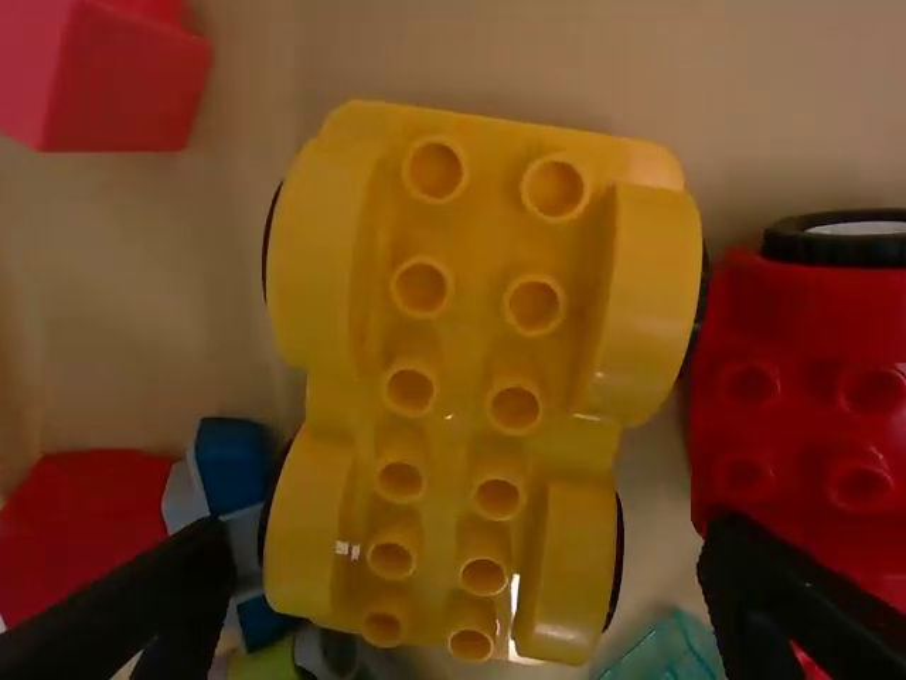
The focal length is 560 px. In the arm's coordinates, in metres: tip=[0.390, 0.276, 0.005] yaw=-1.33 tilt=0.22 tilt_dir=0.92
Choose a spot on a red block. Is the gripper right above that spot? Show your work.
Red block: at (99, 74)
Where the gripper would land: (467, 546)
Error right in the image: about -0.048 m
Error up in the image: about 0.074 m
Image right, in the arm's axes = (cos(yaw), sin(yaw)) = (cos(-1.33), sin(-1.33)) = (0.238, -0.971)
Image up, in the arm's axes = (-sin(yaw), cos(yaw)) = (0.971, 0.238)
Move = error right * image right + error up * image up = -0.048 * (0.238, -0.971) + 0.074 * (0.971, 0.238) = (0.060, 0.064) m
Target = tip + move = (0.390, 0.276) + (0.060, 0.064) = (0.450, 0.340) m
Distance to move = sqrt(0.060^2 + 0.064^2) = 0.088 m
Lined up (within 0.02 m)? 0.088 >= 0.02, so no
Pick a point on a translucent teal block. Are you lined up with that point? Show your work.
Translucent teal block: at (677, 650)
Where the gripper would land: (467, 546)
Error right in the image: about 0.044 m
Error up in the image: about -0.039 m
Image right, in the arm's axes = (cos(yaw), sin(yaw)) = (cos(-1.33), sin(-1.33)) = (0.238, -0.971)
Image up, in the arm's axes = (-sin(yaw), cos(yaw)) = (0.971, 0.238)
Move = error right * image right + error up * image up = 0.044 * (0.238, -0.971) + (-0.039) * (0.971, 0.238) = (-0.027, -0.052) m
Target = tip + move = (0.390, 0.276) + (-0.027, -0.052) = (0.363, 0.224) m
Distance to move = sqrt((-0.027)^2 + (-0.052)^2) = 0.059 m
Lined up (within 0.02 m)? 0.059 >= 0.02, so no
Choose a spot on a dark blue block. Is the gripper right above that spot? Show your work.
Dark blue block: at (231, 445)
Where the gripper would land: (467, 546)
Error right in the image: about -0.048 m
Error up in the image: about 0.011 m
Image right, in the arm's axes = (cos(yaw), sin(yaw)) = (cos(-1.33), sin(-1.33)) = (0.238, -0.971)
Image up, in the arm's axes = (-sin(yaw), cos(yaw)) = (0.971, 0.238)
Move = error right * image right + error up * image up = -0.048 * (0.238, -0.971) + 0.011 * (0.971, 0.238) = (-0.001, 0.049) m
Target = tip + move = (0.390, 0.276) + (-0.001, 0.049) = (0.389, 0.325) m
Distance to move = sqrt((-0.001)^2 + 0.049^2) = 0.049 m
Lined up (within 0.02 m)? 0.049 >= 0.02, so no
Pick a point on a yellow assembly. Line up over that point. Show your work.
Yellow assembly: at (483, 279)
Where the gripper would land: (467, 546)
Error right in the image: about 0.003 m
Error up in the image: about 0.047 m
Image right, in the arm's axes = (cos(yaw), sin(yaw)) = (cos(-1.33), sin(-1.33)) = (0.238, -0.971)
Image up, in the arm's axes = (-sin(yaw), cos(yaw)) = (0.971, 0.238)
Move = error right * image right + error up * image up = 0.003 * (0.238, -0.971) + 0.047 * (0.971, 0.238) = (0.046, 0.008) m
Target = tip + move = (0.390, 0.276) + (0.046, 0.008) = (0.436, 0.284) m
Distance to move = sqrt(0.046^2 + 0.008^2) = 0.047 m
Lined up already (within 0.02 m)? 0.047 >= 0.02, so no
